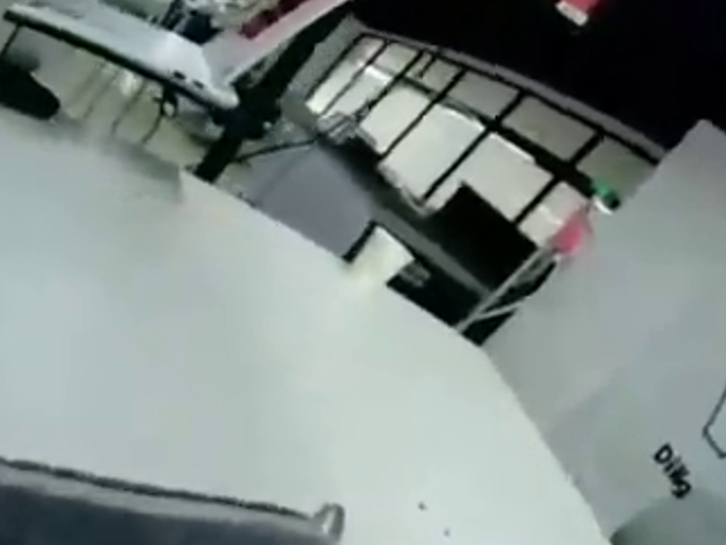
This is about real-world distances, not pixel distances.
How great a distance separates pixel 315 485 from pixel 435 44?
18.566 feet

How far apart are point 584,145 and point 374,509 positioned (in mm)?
3982

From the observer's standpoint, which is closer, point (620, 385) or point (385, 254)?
point (385, 254)

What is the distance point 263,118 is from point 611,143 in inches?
142.47

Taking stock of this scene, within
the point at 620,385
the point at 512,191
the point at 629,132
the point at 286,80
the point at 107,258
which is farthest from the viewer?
the point at 512,191

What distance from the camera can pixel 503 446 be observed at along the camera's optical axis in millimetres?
632

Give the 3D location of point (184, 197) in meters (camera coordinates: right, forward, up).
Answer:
(-0.202, 0.529, 0.094)

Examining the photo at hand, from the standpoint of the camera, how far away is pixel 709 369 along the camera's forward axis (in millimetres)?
1981

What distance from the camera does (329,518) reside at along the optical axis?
0.252 meters

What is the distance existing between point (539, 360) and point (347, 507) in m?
2.463

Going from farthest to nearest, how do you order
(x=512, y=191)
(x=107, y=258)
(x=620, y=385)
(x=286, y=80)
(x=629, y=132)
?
1. (x=512, y=191)
2. (x=629, y=132)
3. (x=620, y=385)
4. (x=286, y=80)
5. (x=107, y=258)

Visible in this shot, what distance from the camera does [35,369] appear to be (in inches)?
7.78

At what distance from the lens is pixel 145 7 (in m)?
4.286

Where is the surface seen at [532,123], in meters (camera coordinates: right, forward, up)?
(1.529, 4.034, 1.413)

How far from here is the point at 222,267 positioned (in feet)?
1.468

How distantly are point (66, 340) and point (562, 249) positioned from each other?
8.752ft

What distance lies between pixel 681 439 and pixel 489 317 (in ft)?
4.279

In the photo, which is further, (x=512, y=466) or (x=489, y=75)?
(x=489, y=75)

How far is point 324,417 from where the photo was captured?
14.10 inches

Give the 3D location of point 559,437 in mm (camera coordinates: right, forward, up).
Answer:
(1095, 2346, -835)

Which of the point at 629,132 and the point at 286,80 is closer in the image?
the point at 286,80

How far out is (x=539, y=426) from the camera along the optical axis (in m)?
2.421

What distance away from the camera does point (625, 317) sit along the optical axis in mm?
2320
